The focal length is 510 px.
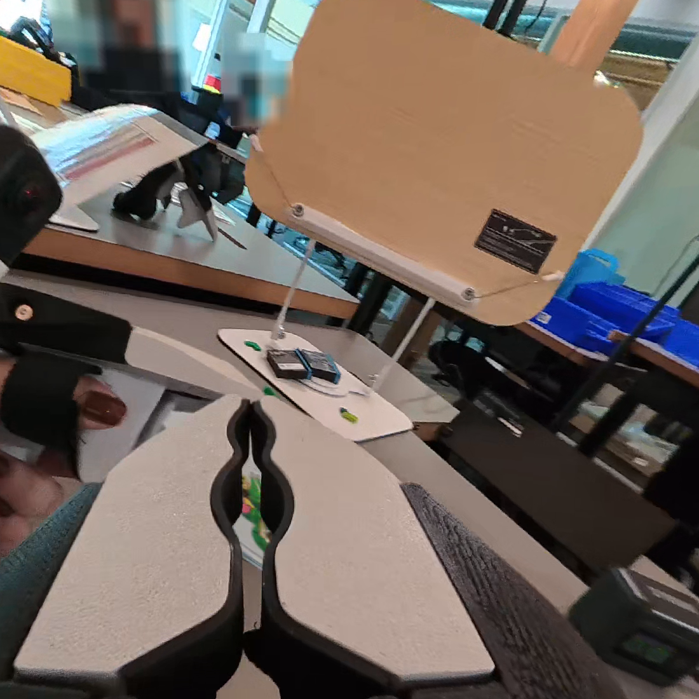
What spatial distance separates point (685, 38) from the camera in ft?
12.78

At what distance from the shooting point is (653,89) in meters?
4.12

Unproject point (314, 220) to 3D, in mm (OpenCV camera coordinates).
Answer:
(-42, -123, 542)

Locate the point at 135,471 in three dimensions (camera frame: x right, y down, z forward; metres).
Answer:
(-0.041, 0.024, 0.090)

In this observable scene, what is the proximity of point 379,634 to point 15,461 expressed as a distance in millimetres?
163

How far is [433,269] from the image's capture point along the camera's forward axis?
570 mm

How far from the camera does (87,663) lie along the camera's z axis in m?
0.05

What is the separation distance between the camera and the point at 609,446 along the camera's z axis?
3.82m

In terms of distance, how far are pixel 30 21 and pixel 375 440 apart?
2178mm

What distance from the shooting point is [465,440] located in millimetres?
697

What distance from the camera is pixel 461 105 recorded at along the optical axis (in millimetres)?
572

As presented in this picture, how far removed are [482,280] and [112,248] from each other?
1.326 ft

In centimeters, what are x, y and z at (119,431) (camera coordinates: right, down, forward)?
(-8.4, 3.0, 17.3)

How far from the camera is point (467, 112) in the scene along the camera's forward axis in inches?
22.54

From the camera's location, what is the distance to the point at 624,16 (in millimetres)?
2860
